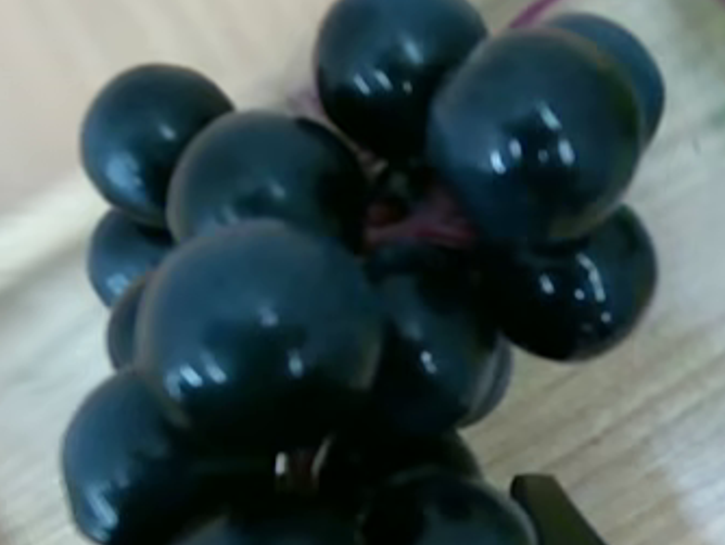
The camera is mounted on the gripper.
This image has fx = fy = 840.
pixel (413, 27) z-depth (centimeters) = 9.2
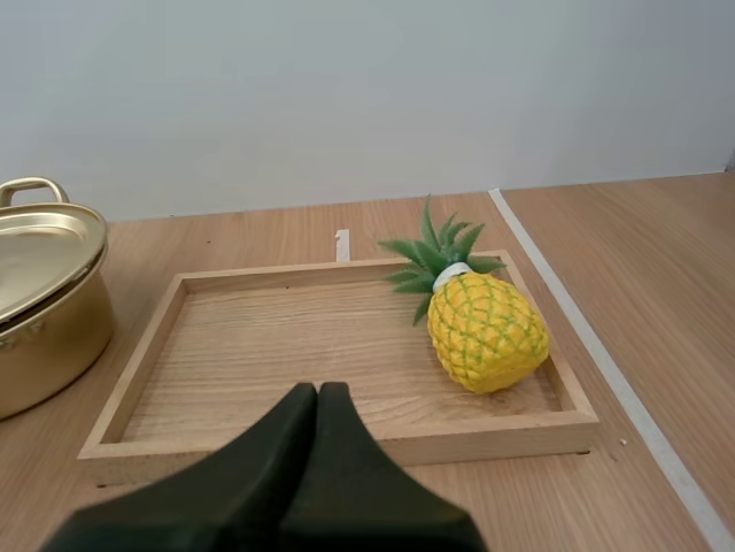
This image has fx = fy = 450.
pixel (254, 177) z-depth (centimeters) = 46.0
